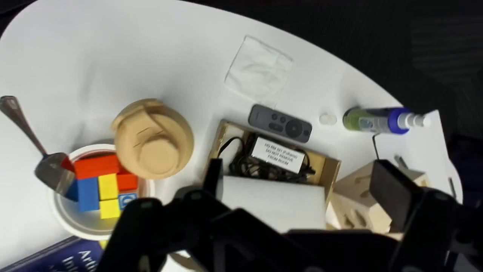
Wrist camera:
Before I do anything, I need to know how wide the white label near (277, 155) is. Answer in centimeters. Something like 4.0cm.
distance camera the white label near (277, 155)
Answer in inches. Somewhere near 20.4in.
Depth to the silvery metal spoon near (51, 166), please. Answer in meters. Estimated at 0.421m.
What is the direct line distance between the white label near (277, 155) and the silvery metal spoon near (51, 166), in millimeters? They're about 370mm apart.
